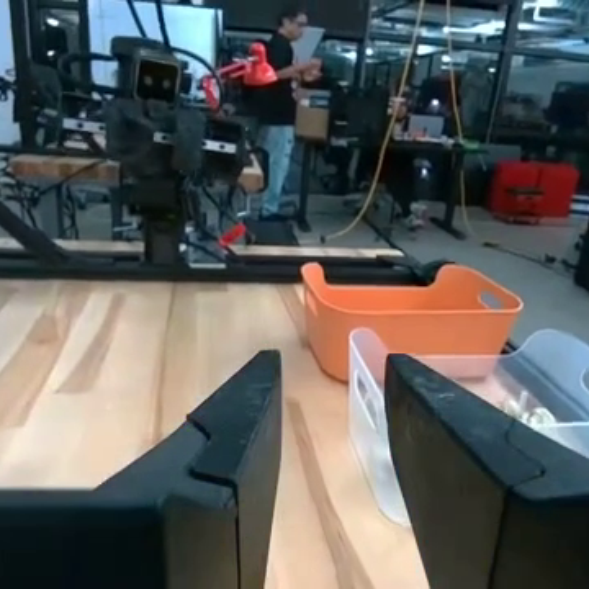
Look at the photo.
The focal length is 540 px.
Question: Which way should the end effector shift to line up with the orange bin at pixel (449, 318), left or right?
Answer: right

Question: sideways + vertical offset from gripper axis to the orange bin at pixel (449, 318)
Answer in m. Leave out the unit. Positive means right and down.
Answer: (0.13, 0.13)

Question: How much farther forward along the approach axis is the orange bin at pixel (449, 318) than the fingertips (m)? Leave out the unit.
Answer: 0.35

